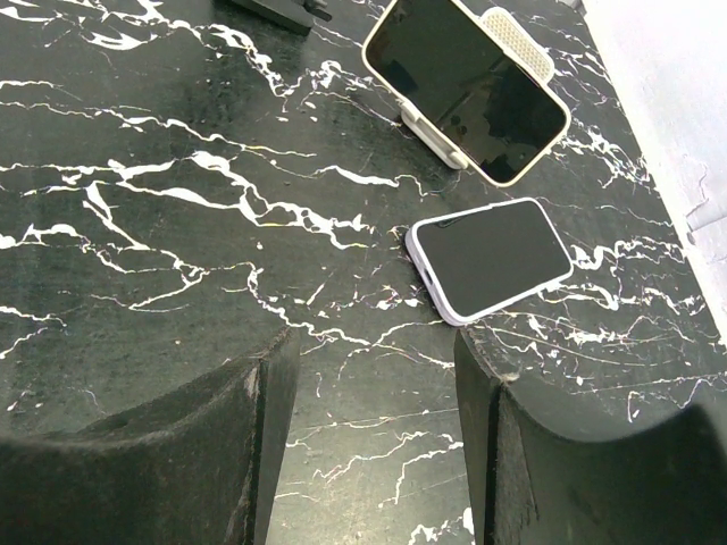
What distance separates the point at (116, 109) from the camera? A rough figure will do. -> 28cm
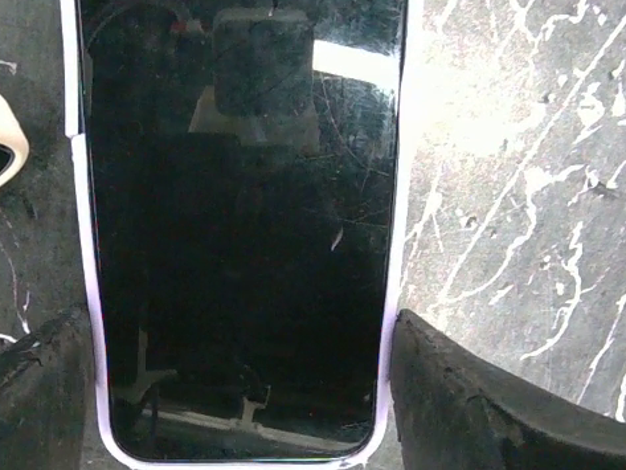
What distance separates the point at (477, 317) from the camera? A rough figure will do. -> 16cm
